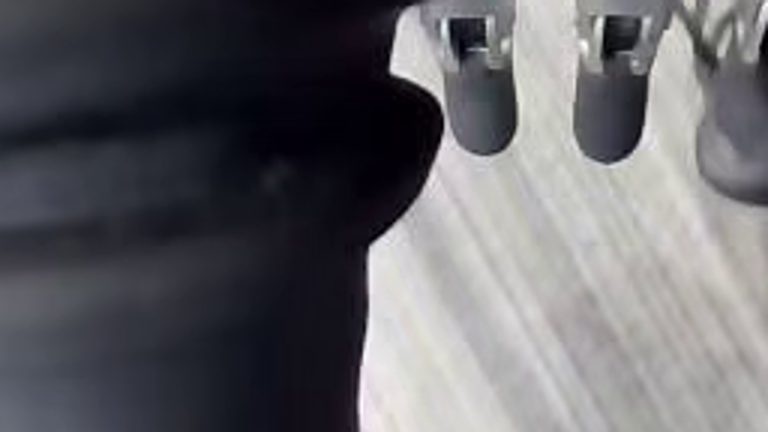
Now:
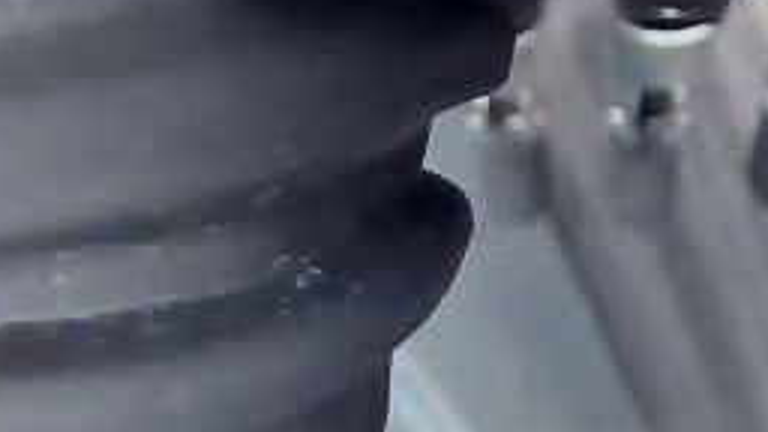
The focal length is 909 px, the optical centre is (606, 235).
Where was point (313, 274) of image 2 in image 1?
on the gripper
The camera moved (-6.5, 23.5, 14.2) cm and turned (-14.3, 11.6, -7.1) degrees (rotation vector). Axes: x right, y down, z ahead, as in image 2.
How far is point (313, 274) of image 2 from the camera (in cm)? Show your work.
Match in image 1: it moves with the camera, so can't triangulate
Depth ≈ 5.9 cm
